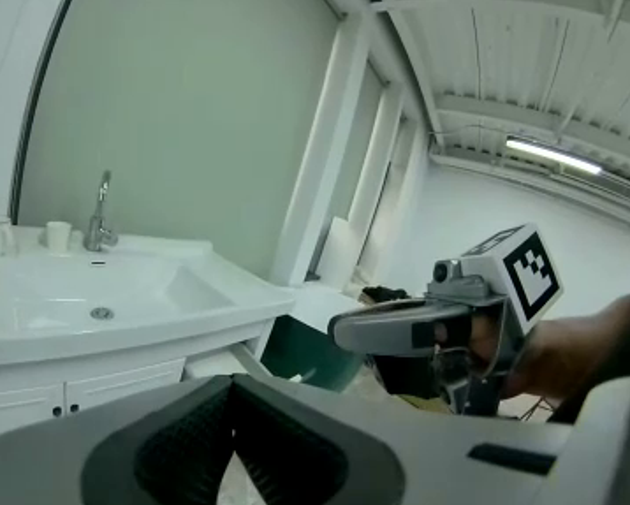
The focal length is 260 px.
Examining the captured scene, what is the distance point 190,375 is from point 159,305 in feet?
0.89

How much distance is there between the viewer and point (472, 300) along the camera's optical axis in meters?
0.21

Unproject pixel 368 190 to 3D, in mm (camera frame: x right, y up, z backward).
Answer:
(550, 609, -2723)

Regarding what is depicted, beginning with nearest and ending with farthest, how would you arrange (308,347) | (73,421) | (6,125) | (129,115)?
(73,421) → (6,125) → (129,115) → (308,347)

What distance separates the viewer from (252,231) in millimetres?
1598

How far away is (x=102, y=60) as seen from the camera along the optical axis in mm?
590

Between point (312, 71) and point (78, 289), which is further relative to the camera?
point (312, 71)

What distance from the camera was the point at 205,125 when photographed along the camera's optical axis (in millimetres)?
1063

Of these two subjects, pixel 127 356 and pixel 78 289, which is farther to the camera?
pixel 78 289

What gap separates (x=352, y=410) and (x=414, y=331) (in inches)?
5.01

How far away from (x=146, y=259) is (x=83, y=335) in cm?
49.9

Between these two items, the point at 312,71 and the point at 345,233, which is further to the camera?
the point at 345,233

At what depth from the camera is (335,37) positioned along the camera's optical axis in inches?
67.21

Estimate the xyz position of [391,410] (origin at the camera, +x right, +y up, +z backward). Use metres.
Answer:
(0.027, -0.051, -0.084)

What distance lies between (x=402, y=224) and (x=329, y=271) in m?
1.64

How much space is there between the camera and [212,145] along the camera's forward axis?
1134 mm

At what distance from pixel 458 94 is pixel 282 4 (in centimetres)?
264.4

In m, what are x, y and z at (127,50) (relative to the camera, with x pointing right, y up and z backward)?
(-0.626, 0.759, -0.648)

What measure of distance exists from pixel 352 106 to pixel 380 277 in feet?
8.21

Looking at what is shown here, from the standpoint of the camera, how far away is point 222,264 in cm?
100.2

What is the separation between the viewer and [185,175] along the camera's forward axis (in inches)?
41.77

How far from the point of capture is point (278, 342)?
3.879ft

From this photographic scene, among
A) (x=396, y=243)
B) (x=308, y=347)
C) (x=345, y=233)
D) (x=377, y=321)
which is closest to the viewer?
(x=377, y=321)
